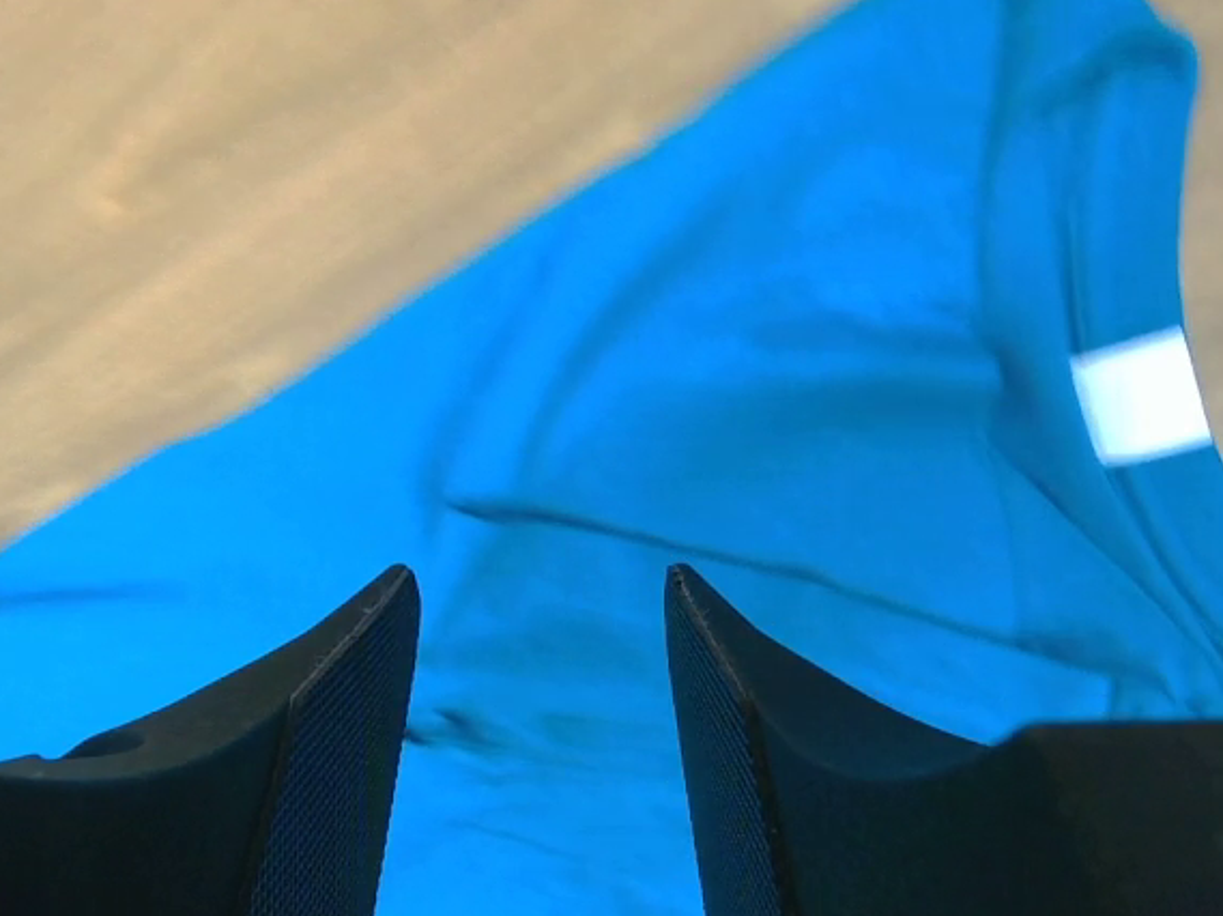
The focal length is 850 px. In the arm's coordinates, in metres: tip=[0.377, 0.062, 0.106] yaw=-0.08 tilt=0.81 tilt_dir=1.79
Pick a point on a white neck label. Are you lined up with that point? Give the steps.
White neck label: at (1135, 385)
Going straight down, the gripper lands at: (644, 514)
Offset right in the image ~ 0.116 m
Offset up in the image ~ 0.034 m
Image right, in the arm's axes = (cos(yaw), sin(yaw)) = (cos(-0.08), sin(-0.08)) = (0.997, -0.080)
Image up, in the arm's axes = (-sin(yaw), cos(yaw)) = (0.080, 0.997)
Move = offset right * image right + offset up * image up = 0.116 * (0.997, -0.080) + 0.034 * (0.080, 0.997) = (0.118, 0.025) m
New position = tip + move = (0.377, 0.062) + (0.118, 0.025) = (0.495, 0.087) m
Length of the move = sqrt(0.118**2 + 0.025**2) = 0.121 m
Lined up (within 0.02 m)? 0.121 >= 0.02, so no
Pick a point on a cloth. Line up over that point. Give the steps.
Cloth: at (772, 362)
Going straight down, the gripper lands at: (644, 514)
Offset right in the image ~ 0.034 m
Offset up in the image ~ 0.041 m
Image right, in the arm's axes = (cos(yaw), sin(yaw)) = (cos(-0.08), sin(-0.08)) = (0.997, -0.080)
Image up, in the arm's axes = (-sin(yaw), cos(yaw)) = (0.080, 0.997)
Move = offset right * image right + offset up * image up = 0.034 * (0.997, -0.080) + 0.041 * (0.080, 0.997) = (0.037, 0.038) m
New position = tip + move = (0.377, 0.062) + (0.037, 0.038) = (0.414, 0.100) m
Length of the move = sqrt(0.037**2 + 0.038**2) = 0.053 m
Lined up before the move (within 0.02 m)? 0.053 >= 0.02, so no
